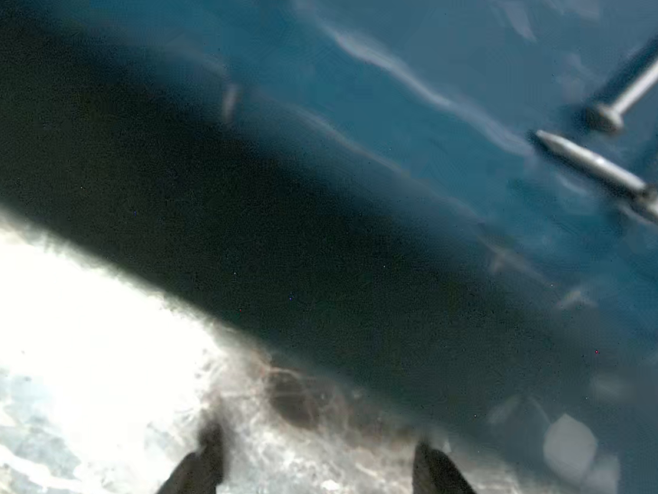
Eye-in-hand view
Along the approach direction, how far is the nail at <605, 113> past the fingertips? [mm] 11
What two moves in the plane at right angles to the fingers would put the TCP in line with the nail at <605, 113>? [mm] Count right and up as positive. 52, 75
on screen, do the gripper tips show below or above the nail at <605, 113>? below
